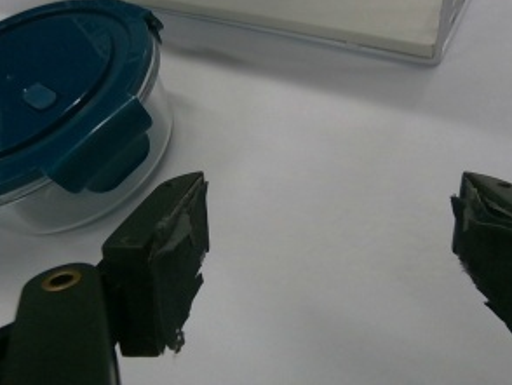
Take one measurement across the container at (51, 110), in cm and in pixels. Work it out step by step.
Real size ≈ 13.6 cm
Edge pixels: (51, 4), (51, 230)
Apparent size = 230 - 4 = 226 px
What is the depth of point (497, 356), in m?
0.15
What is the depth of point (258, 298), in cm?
17.9
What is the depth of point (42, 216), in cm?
19.7
